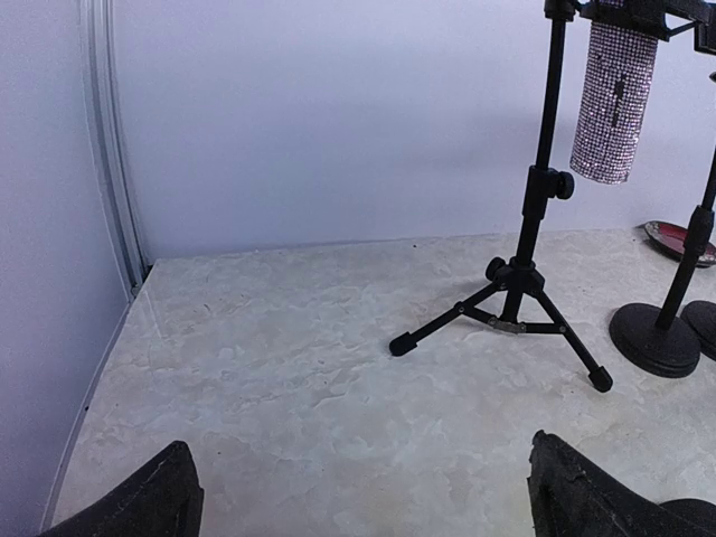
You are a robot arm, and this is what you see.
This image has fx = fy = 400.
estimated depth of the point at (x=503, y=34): 0.409 meters.
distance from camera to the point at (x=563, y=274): 0.449 meters.
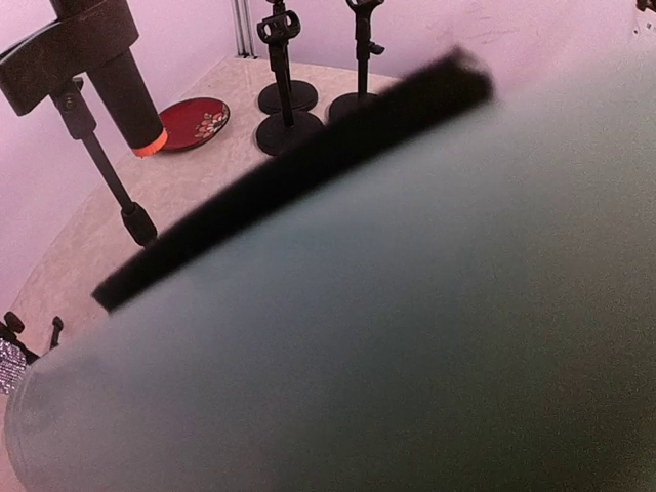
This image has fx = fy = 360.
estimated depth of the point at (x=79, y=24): 0.152 meters.
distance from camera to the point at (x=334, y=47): 0.765 meters.
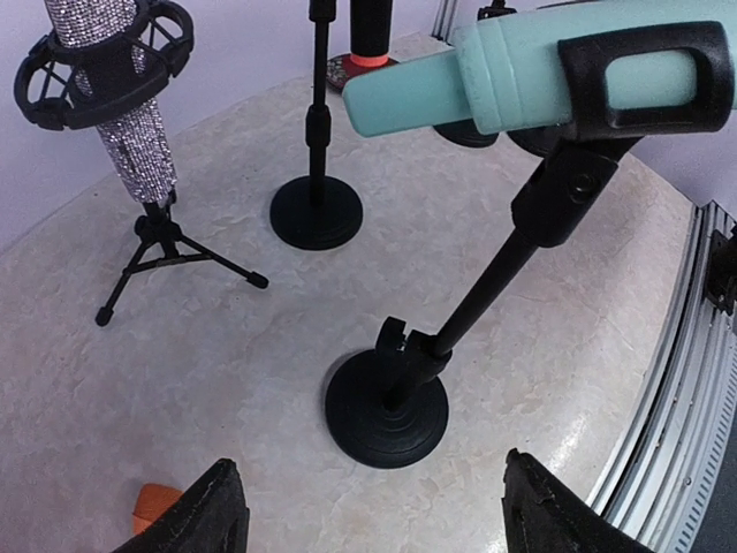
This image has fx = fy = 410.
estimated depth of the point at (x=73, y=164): 0.424 meters.
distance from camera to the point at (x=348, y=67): 0.671 meters.
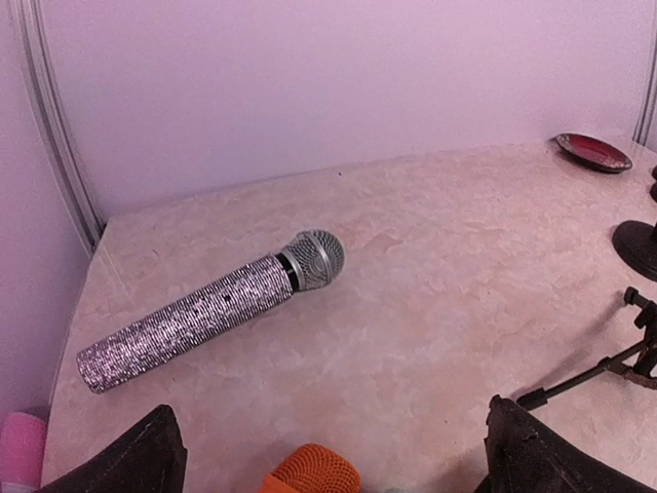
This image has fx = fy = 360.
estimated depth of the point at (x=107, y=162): 0.422 meters.
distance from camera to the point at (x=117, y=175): 0.436 meters.
